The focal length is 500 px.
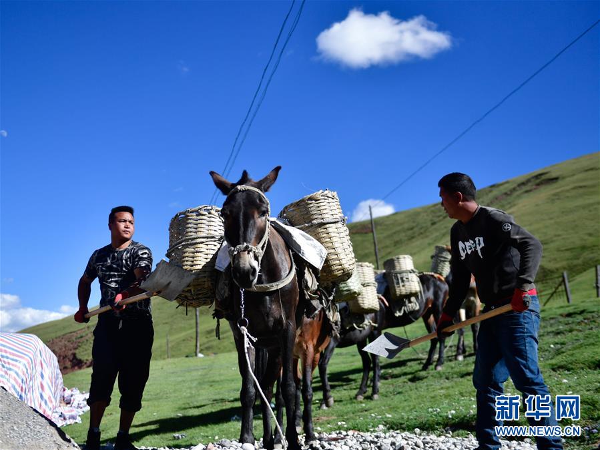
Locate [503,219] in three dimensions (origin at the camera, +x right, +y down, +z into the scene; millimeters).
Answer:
(1902, -47, 4648)

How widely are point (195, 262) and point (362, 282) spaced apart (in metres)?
6.48

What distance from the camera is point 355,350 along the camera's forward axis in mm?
26391

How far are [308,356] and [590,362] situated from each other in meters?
5.56

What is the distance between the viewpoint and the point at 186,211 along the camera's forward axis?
6277 millimetres

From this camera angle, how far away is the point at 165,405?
46.1ft

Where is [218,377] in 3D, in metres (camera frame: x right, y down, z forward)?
(-3.29, 6.16, 20.11)

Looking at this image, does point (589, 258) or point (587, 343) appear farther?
point (589, 258)

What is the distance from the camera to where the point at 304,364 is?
8.49 m

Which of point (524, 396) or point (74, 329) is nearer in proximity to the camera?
point (524, 396)

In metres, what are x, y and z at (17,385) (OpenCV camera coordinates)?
(-4.70, 2.67, 8.27)

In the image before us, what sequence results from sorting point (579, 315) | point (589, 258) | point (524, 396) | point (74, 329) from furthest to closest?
point (74, 329) → point (589, 258) → point (579, 315) → point (524, 396)

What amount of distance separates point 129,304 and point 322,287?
2.58 metres

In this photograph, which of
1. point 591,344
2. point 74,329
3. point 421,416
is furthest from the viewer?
point 74,329

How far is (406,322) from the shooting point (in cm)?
1478

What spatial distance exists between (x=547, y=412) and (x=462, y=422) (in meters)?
3.19

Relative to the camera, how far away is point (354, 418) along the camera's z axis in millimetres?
8820

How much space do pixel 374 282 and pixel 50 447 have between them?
27.5ft

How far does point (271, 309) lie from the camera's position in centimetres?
551

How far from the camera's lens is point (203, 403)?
1358cm

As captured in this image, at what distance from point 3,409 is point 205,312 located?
73.6 metres

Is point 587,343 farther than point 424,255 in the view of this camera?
No

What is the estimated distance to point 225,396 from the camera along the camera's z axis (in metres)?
14.3
